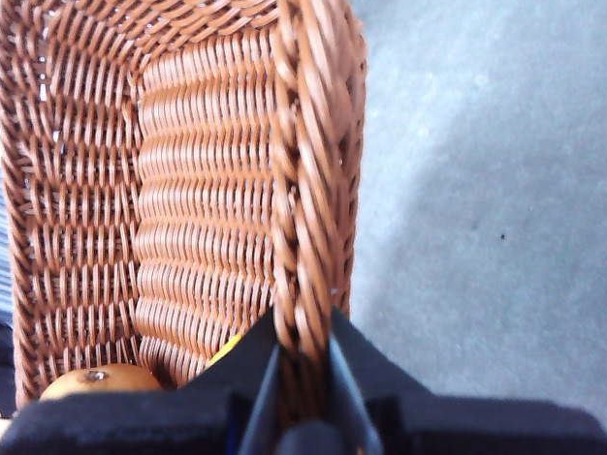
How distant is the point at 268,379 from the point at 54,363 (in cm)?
16.7

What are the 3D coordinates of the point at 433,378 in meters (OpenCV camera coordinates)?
(0.103, 0.119, 0.346)

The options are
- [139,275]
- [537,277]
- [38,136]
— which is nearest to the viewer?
[38,136]

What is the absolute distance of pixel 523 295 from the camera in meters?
0.338

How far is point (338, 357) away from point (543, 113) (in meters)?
0.380

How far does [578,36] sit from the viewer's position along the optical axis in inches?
15.89

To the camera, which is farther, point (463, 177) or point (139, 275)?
point (463, 177)

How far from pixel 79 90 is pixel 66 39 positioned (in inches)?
0.92

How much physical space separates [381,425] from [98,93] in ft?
0.711

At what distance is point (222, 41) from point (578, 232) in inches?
11.77

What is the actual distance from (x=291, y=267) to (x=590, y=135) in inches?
14.49

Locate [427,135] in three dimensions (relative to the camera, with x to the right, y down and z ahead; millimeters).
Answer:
(125, -94, 441)

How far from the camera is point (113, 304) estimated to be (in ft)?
0.744

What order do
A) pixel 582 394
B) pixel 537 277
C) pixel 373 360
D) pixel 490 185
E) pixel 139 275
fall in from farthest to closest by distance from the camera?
pixel 490 185
pixel 537 277
pixel 582 394
pixel 139 275
pixel 373 360

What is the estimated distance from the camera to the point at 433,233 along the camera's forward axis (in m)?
0.395

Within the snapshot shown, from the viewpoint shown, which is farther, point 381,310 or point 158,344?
point 381,310

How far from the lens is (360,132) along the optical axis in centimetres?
12.1

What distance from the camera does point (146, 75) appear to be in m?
0.226

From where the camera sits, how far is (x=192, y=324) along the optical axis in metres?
0.204

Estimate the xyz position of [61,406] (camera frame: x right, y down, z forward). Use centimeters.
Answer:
(-3.0, 2.2, 5.5)

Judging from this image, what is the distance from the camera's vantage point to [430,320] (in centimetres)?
36.6

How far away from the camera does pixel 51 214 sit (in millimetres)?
209

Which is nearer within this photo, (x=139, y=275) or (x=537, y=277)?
(x=139, y=275)
